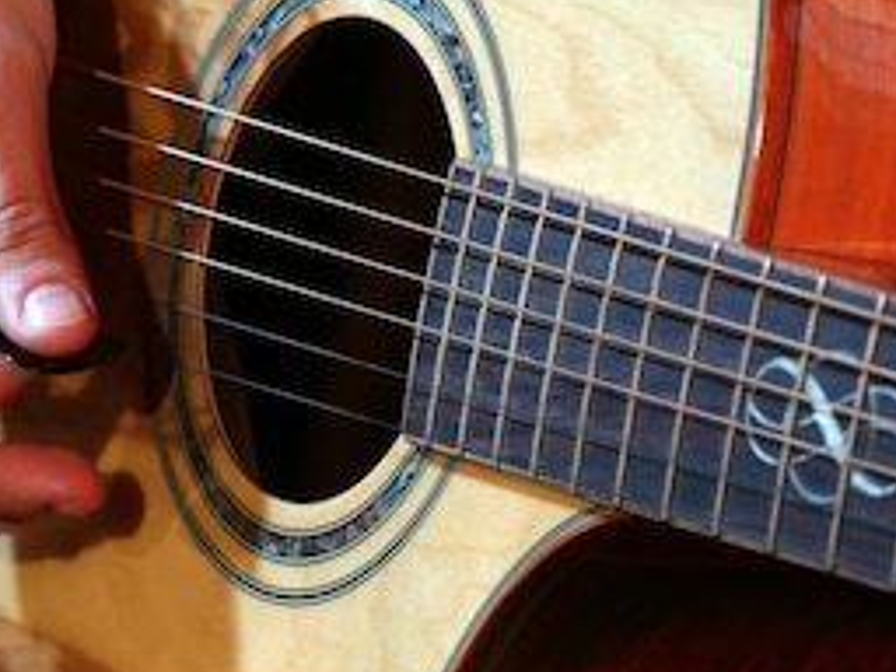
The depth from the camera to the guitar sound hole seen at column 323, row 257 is 0.633 meters.
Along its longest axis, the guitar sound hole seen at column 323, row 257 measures 0.098 meters.
